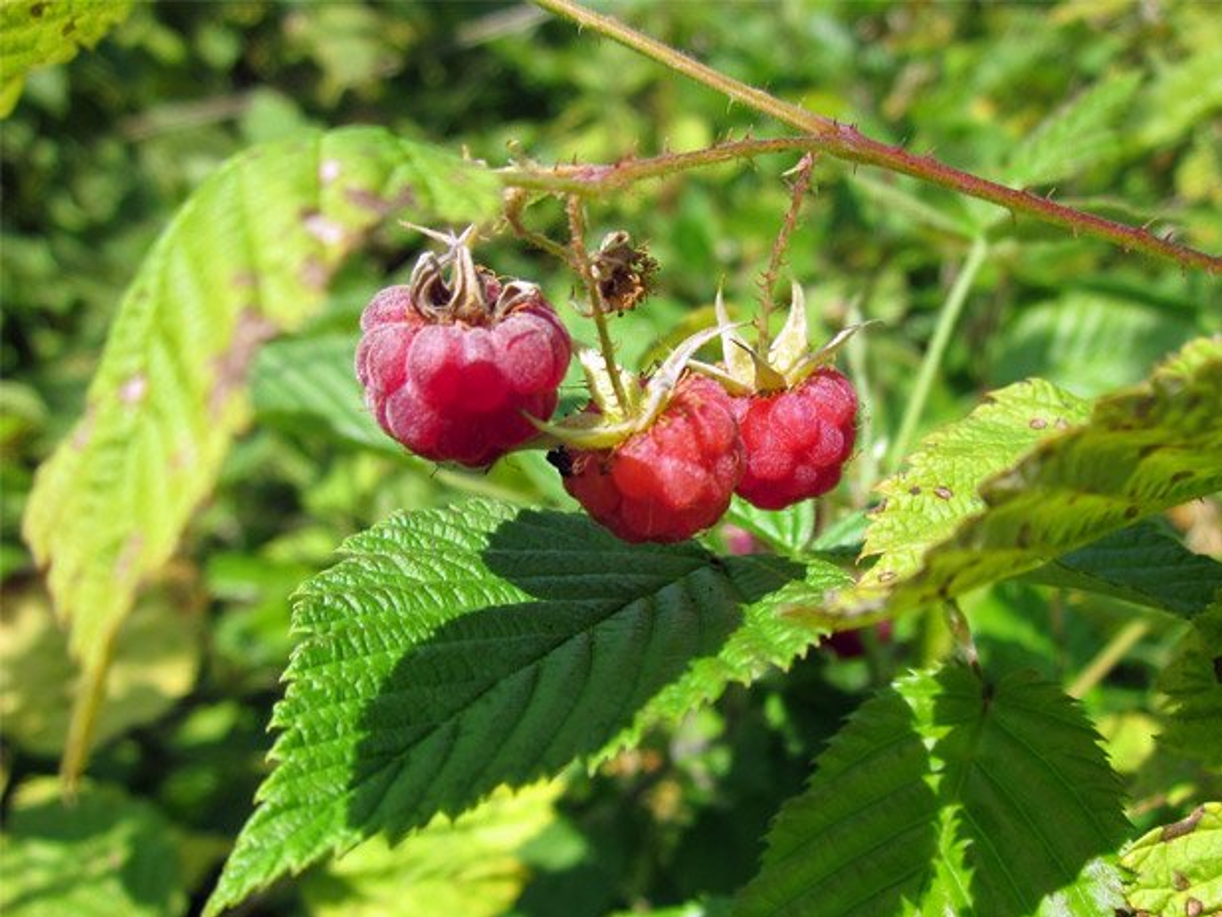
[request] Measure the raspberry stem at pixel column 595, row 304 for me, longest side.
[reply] 19 millimetres
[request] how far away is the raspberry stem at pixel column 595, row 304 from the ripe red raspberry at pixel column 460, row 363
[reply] 13 millimetres
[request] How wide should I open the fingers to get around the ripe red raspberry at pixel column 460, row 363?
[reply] 18 millimetres
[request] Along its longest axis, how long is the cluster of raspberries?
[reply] 44 millimetres
